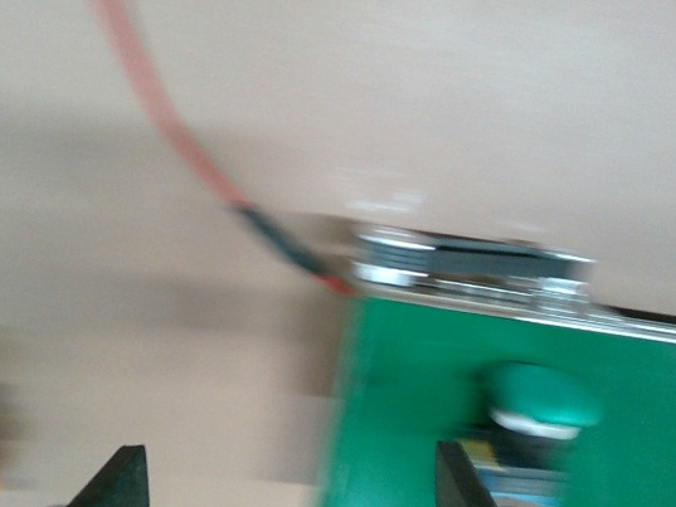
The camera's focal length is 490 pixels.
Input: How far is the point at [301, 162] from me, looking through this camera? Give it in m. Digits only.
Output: 0.265
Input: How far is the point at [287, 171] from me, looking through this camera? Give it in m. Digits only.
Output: 0.266
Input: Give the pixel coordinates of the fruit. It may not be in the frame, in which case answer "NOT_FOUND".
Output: NOT_FOUND
